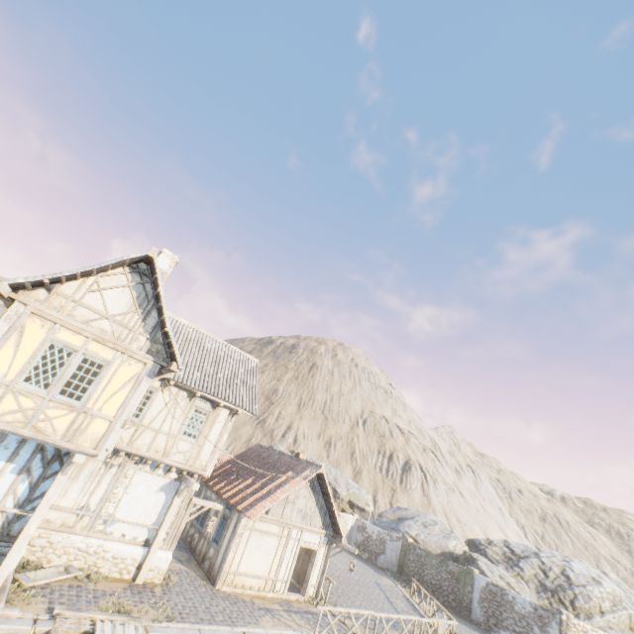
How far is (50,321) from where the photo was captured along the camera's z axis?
29.5 feet

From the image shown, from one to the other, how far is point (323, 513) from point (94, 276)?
1579 centimetres

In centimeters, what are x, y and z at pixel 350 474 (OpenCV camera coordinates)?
(598, 2829, 5712)

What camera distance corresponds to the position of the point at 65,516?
11.3 metres

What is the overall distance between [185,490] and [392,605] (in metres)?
17.0

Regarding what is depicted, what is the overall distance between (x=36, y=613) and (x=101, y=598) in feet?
7.12

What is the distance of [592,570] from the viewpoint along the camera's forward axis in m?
30.9

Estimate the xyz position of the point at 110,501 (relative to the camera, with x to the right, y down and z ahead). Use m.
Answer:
(-7.87, 7.04, 12.08)

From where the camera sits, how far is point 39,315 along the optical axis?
8.87 metres

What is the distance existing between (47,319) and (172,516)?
9054mm

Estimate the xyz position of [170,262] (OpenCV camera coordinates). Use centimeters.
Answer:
(-704, -265, 1528)

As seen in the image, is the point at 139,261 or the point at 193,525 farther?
the point at 193,525

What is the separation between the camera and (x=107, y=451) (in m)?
9.30

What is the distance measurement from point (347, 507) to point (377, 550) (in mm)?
5488

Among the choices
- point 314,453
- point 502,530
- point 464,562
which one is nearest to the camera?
point 464,562

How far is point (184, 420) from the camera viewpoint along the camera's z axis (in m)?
13.5

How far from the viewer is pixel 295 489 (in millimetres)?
16516

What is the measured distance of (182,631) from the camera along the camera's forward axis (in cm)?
981

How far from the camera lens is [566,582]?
27.6 metres

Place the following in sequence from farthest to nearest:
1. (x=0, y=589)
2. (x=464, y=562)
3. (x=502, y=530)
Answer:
(x=502, y=530)
(x=464, y=562)
(x=0, y=589)

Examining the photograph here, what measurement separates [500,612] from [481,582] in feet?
6.10

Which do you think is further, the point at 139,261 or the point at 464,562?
the point at 464,562

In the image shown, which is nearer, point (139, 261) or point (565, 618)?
point (139, 261)
